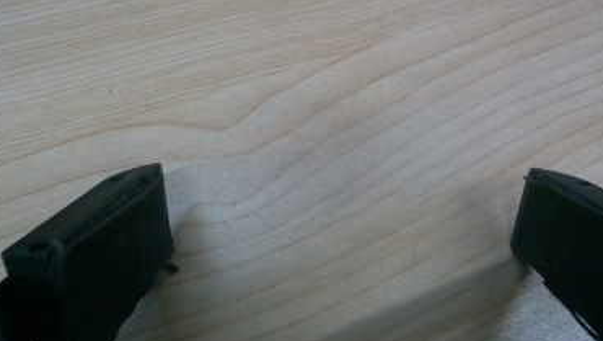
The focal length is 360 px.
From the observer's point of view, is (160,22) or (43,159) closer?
(43,159)

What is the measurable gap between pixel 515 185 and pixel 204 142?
0.317 feet

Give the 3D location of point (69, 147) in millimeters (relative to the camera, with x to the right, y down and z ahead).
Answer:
(-72, -7, 111)

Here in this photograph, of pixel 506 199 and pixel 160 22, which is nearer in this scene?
pixel 506 199

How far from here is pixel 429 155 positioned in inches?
4.30

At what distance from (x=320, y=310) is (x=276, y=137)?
52 millimetres

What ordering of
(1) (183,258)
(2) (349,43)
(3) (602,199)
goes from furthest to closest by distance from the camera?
(2) (349,43) → (1) (183,258) → (3) (602,199)

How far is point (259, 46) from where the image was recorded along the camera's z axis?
0.126m

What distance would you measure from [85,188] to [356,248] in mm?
81

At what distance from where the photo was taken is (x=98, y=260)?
0.205 ft

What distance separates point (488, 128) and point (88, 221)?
11.2 centimetres

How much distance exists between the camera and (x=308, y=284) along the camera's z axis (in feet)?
0.312

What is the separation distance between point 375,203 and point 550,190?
0.145 feet

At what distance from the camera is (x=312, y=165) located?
108 millimetres

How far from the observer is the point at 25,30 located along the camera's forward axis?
0.130 meters

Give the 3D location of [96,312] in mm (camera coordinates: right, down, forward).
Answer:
(-36, 25, 63)

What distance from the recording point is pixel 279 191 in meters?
0.105

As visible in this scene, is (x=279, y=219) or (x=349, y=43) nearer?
(x=279, y=219)

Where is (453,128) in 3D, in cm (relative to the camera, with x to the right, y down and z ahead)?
(4.9, -1.4, 11.3)

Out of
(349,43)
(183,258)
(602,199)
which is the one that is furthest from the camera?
(349,43)

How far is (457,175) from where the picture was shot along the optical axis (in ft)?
0.351

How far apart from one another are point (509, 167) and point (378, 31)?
0.214 ft

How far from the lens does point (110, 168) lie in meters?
0.108
